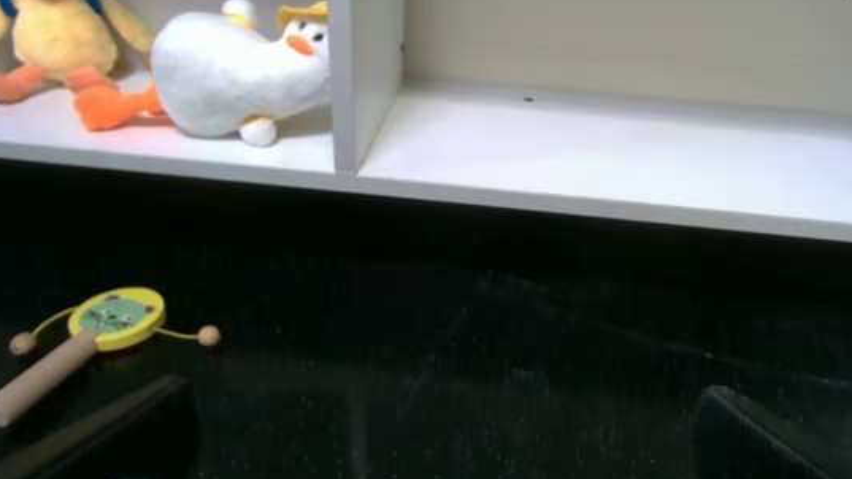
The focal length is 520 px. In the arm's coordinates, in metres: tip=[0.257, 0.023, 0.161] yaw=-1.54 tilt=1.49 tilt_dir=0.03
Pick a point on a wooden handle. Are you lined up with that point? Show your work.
Wooden handle: at (91, 337)
Going straight down, the gripper lands: below the picture
Offset right in the picture ≈ -0.199 m
Offset up in the picture ≈ 0.142 m
Picture right, in the arm's axes = (cos(yaw), sin(yaw)) = (cos(-1.54), sin(-1.54)) = (0.031, -1.000)
Picture up, in the arm's axes = (-sin(yaw), cos(yaw)) = (1.000, 0.031)
Move = offset right × picture right + offset up × picture up = -0.199 × (0.031, -1.000) + 0.142 × (1.000, 0.031) = (0.136, 0.203) m
Target = tip + move = (0.257, 0.023) + (0.136, 0.203) = (0.393, 0.226) m
Distance to move = √(0.136² + 0.203²) = 0.244 m
Lined up (within 0.02 m)? 0.244 ≥ 0.02, so no
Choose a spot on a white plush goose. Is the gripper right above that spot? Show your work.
White plush goose: at (241, 75)
Going straight down, the gripper lands: below the picture
Offset right in the picture ≈ -0.129 m
Offset up in the picture ≈ 0.251 m
Picture right, in the arm's axes = (cos(yaw), sin(yaw)) = (cos(-1.54), sin(-1.54)) = (0.031, -1.000)
Picture up, in the arm's axes = (-sin(yaw), cos(yaw)) = (1.000, 0.031)
Move = offset right × picture right + offset up × picture up = -0.129 × (0.031, -1.000) + 0.251 × (1.000, 0.031) = (0.247, 0.137) m
Target = tip + move = (0.257, 0.023) + (0.247, 0.137) = (0.504, 0.160) m
Distance to move = √(0.247² + 0.137²) = 0.282 m
Lined up (within 0.02 m)? 0.282 ≥ 0.02, so no
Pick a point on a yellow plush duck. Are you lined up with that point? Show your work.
Yellow plush duck: at (48, 19)
Going straight down, the gripper lands: below the picture
Offset right in the picture ≈ -0.295 m
Offset up in the picture ≈ 0.326 m
Picture right, in the arm's axes = (cos(yaw), sin(yaw)) = (cos(-1.54), sin(-1.54)) = (0.031, -1.000)
Picture up, in the arm's axes = (-sin(yaw), cos(yaw)) = (1.000, 0.031)
Move = offset right × picture right + offset up × picture up = -0.295 × (0.031, -1.000) + 0.326 × (1.000, 0.031) = (0.317, 0.305) m
Target = tip + move = (0.257, 0.023) + (0.317, 0.305) = (0.574, 0.328) m
Distance to move = √(0.317² + 0.305²) = 0.440 m
Lined up (within 0.02 m)? 0.440 ≥ 0.02, so no
